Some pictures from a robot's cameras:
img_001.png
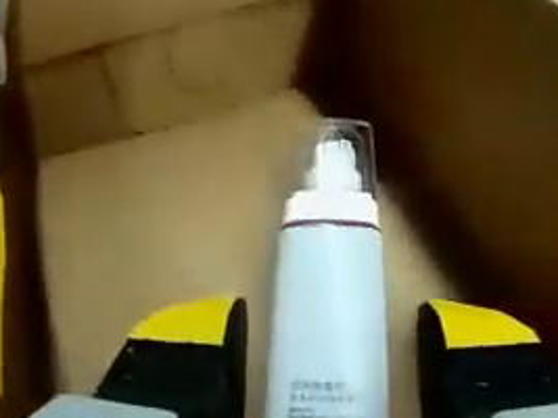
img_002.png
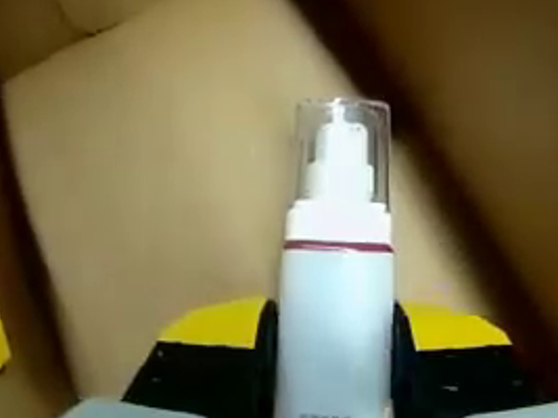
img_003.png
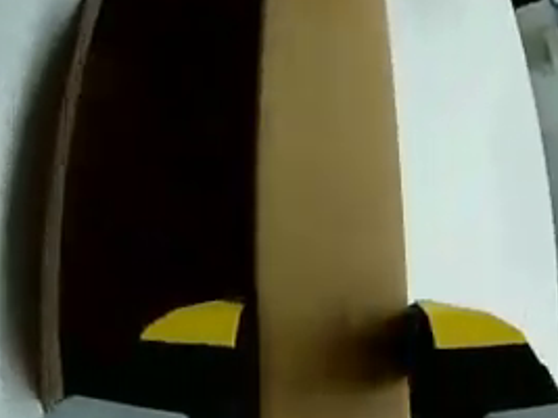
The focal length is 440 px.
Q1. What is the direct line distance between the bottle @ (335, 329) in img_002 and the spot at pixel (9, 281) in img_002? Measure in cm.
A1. 10.0

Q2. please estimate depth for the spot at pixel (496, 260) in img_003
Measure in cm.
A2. 59.7

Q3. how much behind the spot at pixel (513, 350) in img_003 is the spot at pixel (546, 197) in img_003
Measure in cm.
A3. 69.9

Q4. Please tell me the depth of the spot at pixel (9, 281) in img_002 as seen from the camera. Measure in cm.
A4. 12.1

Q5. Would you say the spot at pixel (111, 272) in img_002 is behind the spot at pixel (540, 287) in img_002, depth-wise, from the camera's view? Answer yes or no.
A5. yes

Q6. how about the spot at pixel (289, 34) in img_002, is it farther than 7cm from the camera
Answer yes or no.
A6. yes

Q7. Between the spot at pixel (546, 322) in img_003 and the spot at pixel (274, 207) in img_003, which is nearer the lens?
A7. spot at pixel (274, 207) in img_003

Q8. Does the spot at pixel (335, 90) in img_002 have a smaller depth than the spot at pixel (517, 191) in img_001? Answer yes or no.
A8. no

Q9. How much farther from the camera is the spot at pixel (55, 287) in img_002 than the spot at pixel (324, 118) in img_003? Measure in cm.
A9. 2.2

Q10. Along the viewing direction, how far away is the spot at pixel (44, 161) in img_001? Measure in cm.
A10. 16.7

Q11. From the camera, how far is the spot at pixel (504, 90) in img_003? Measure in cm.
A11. 70.5

